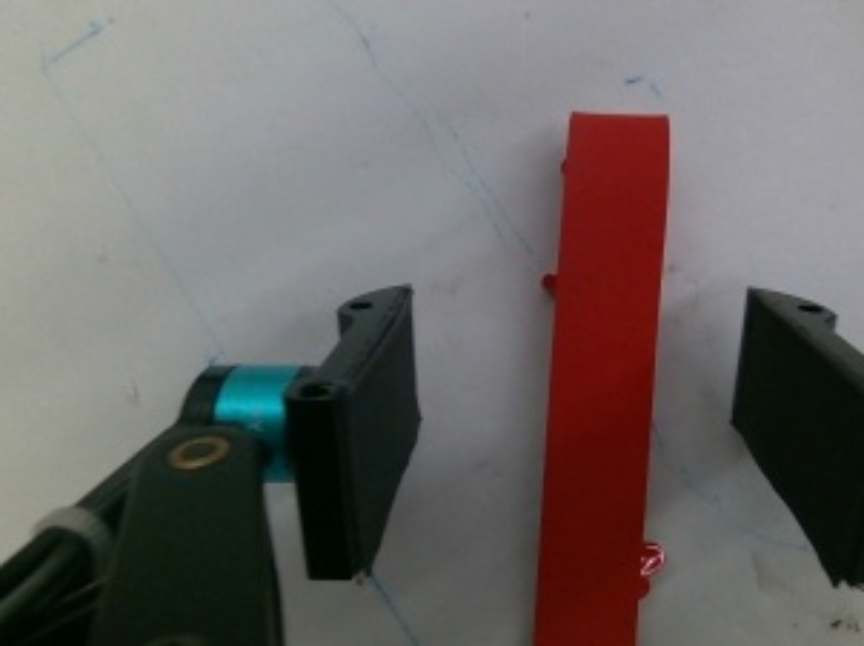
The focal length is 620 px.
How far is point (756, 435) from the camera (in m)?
0.087
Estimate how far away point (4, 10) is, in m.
0.119
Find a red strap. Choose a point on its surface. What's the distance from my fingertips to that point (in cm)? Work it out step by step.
Where the fingertips would meet: at (571, 344), depth ≈ 11.4 cm
Red strap: at (616, 167), depth ≈ 9.8 cm
Forward = object depth - fingertip depth = 9.8 - 11.4 = -1.6 cm
Right of the fingertips ≈ 0.6 cm
Down from the fingertips ≈ -2.9 cm
Straight-line distance = √(forward² + right² + down²) = √((-1.6)² + 0.6² + (-2.9)²) = 3.4 cm
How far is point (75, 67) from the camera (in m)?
0.117
